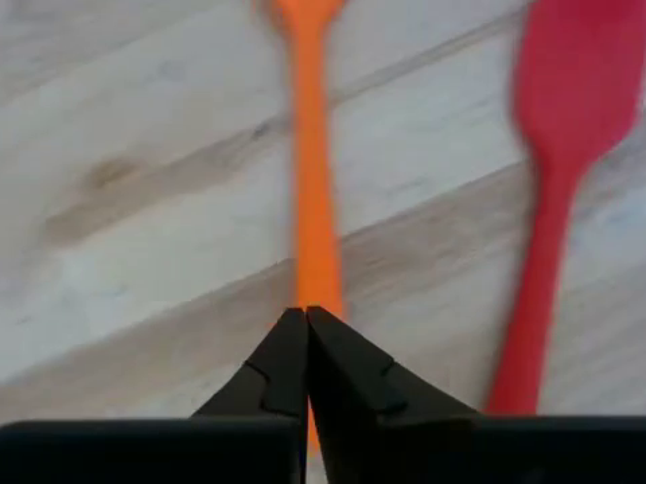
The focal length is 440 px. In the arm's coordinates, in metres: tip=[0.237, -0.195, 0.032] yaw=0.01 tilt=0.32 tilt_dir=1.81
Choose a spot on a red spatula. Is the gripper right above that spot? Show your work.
Red spatula: at (559, 175)
Spot straight below the gripper: (298, 297)
Error right in the picture ≈ 0.083 m
Error up in the picture ≈ 0.040 m
Picture right, in the arm's axes = (cos(yaw), sin(yaw)) = (cos(0.01), sin(0.01)) = (1.000, 0.010)
Picture up, in the arm's axes = (-sin(yaw), cos(yaw)) = (-0.010, 1.000)
Move = error right · picture right + error up · picture up = 0.083 · (1.000, 0.010) + 0.040 · (-0.010, 1.000) = (0.083, 0.041) m
New position = tip + move = (0.237, -0.195) + (0.083, 0.041) = (0.320, -0.154) m
Length of the move = √(0.083² + 0.041²) = 0.093 m
Lined up (within 0.02 m)? 0.093 ≥ 0.02, so no
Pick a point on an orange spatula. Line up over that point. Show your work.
Orange spatula: at (311, 175)
Spot straight below the gripper: (298, 297)
Error right in the picture ≈ 0.004 m
Error up in the picture ≈ 0.041 m
Picture right, in the arm's axes = (cos(yaw), sin(yaw)) = (cos(0.01), sin(0.01)) = (1.000, 0.010)
Picture up, in the arm's axes = (-sin(yaw), cos(yaw)) = (-0.010, 1.000)
Move = error right · picture right + error up · picture up = 0.004 · (1.000, 0.010) + 0.041 · (-0.010, 1.000) = (0.004, 0.041) m
New position = tip + move = (0.237, -0.195) + (0.004, 0.041) = (0.241, -0.154) m
Length of the move = √(0.004² + 0.041²) = 0.041 m
Lined up before the move (within 0.02 m)? 0.041 ≥ 0.02, so no
